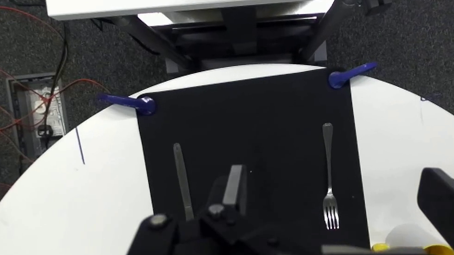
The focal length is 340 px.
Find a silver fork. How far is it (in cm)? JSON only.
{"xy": [330, 206], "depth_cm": 57.5}
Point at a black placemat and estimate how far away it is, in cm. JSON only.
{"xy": [248, 121], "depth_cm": 56.3}
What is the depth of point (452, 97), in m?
1.270
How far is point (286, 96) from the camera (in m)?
0.561
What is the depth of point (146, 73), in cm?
127.7
